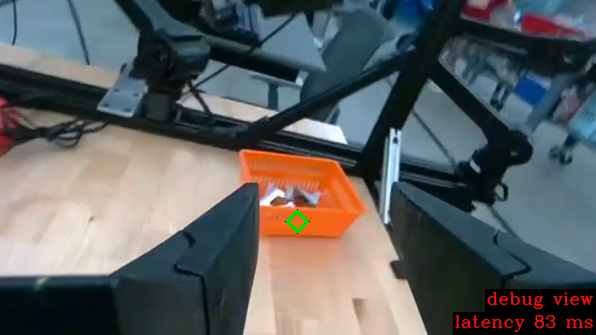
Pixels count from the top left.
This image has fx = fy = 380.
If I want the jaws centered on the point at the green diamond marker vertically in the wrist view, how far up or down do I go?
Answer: Down 20.8 cm
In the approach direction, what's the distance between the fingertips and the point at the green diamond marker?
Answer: 29.9 cm
